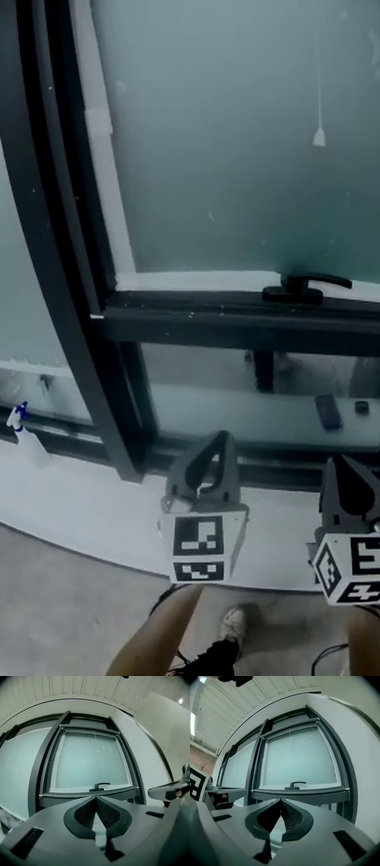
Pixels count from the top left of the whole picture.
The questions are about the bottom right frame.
<question>Next: the surface at (285, 770) or the handle at (292, 784), which is closer to the camera?</question>
<answer>The handle at (292, 784)</answer>
<question>Is the separation between the surface at (241, 760) and the camera under 0.4 m?</question>
<answer>No</answer>
<question>Which one is closer to the lens, the surface at (289, 776) or the surface at (235, 729), in this image?</question>
<answer>The surface at (289, 776)</answer>
<question>Give me the depth of the surface at (315, 753).</question>
<answer>0.490 m</answer>
<question>How far does the camera sit from the surface at (302, 732)?</question>
<answer>0.627 m</answer>
